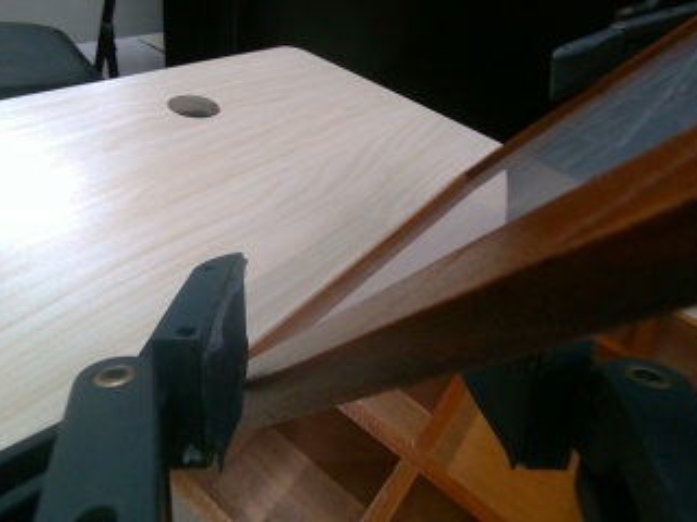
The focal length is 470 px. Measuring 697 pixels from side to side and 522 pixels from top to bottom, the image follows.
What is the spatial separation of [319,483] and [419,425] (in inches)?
2.51

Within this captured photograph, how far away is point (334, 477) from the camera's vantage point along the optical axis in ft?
0.70

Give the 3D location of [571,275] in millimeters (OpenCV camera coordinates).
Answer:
(20, 1, 44)

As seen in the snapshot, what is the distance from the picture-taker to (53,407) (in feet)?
0.66

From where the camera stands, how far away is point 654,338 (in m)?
0.28

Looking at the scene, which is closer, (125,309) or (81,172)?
(125,309)

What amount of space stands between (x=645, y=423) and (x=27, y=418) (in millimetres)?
229

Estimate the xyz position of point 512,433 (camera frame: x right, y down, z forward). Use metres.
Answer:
(0.028, 0.029, 0.083)

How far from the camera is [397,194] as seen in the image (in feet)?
1.36

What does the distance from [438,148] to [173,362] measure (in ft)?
1.55

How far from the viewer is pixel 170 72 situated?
493 mm

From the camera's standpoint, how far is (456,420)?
251 millimetres

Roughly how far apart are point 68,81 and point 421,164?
0.79 meters

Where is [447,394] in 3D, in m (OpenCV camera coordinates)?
(0.041, 0.056, 0.204)

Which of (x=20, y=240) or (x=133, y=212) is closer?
(x=20, y=240)

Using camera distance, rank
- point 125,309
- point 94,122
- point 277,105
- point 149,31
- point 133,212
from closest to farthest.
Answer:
point 125,309 → point 133,212 → point 94,122 → point 277,105 → point 149,31

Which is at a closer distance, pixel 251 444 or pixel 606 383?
pixel 606 383

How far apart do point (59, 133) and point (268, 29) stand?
118.6 cm

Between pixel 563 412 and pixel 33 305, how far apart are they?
25.8 cm

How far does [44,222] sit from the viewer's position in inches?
11.18

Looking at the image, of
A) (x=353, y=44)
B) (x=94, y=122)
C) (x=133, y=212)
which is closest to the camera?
(x=133, y=212)

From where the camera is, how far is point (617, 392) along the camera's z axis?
0.216 feet

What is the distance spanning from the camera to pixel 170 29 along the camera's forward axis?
4.525 feet
